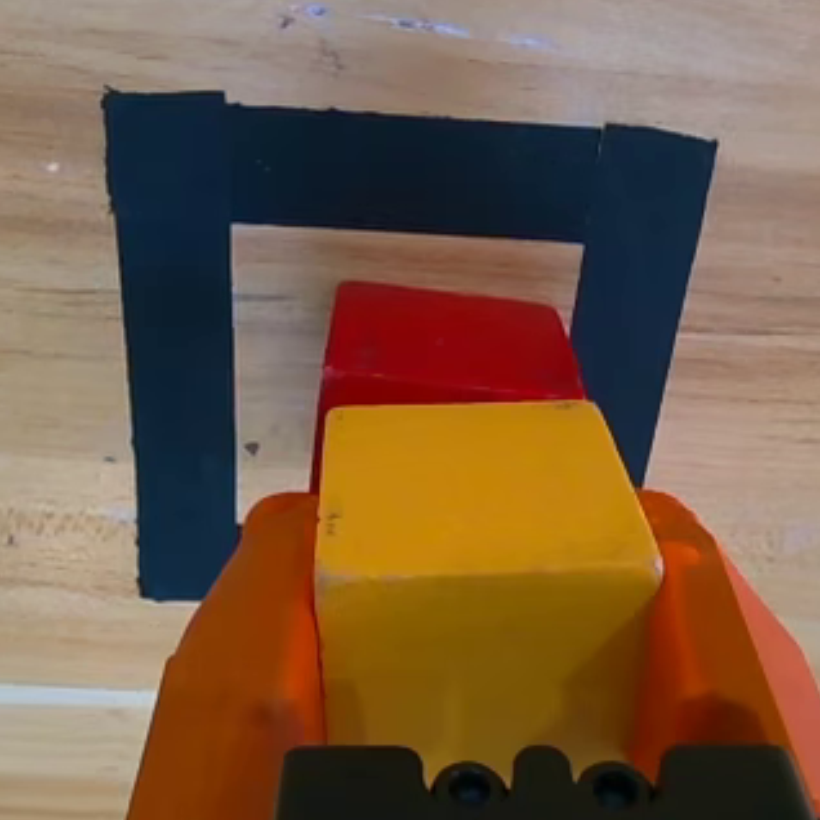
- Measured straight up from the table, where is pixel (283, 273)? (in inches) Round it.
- Around 0 inches.
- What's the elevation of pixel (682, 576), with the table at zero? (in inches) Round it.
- Around 3 inches.
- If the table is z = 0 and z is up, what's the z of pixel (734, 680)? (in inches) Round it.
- Around 4 inches.
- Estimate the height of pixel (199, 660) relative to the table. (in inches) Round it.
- Around 4 inches.
